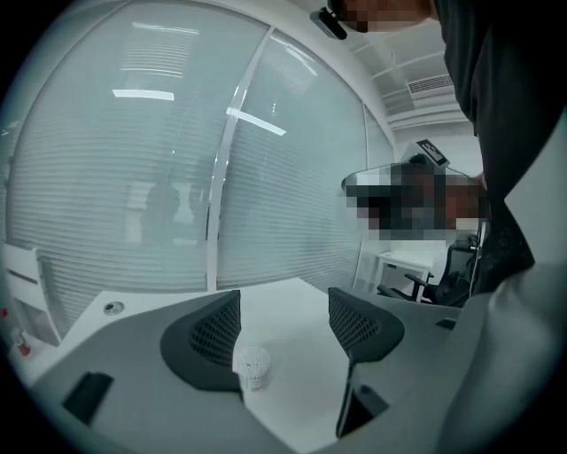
[request] Find the depth of the surface at 237,124. (in inches)
[reply] 16.7
[request] Does the camera see the surface at 258,269 at a greater distance than the surface at 311,336? True or false?
[reply] True.
[request] The surface at 260,270 vs the surface at 338,234, which is nearer the lens?
[reply] surface at 260,270
[request] Give the depth of the surface at 312,122 relative to the camera. (in inches)
[reply] 24.1
[request] How far is the surface at 311,336 located from the surface at 395,247 (inches)?
[reply] 72.7
